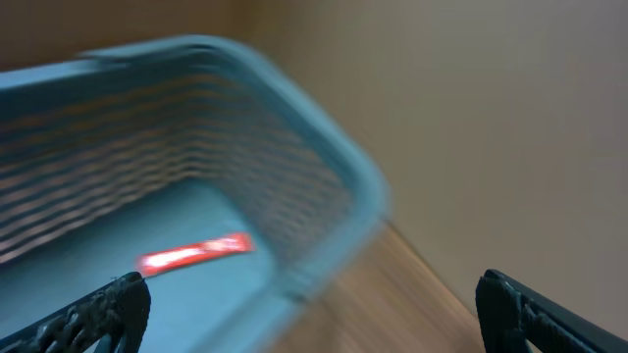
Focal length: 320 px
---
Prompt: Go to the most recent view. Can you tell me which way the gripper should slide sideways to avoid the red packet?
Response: right

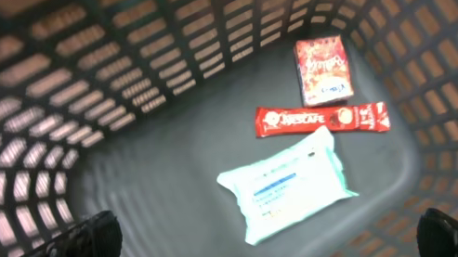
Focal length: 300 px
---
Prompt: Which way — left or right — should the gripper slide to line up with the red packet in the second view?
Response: right

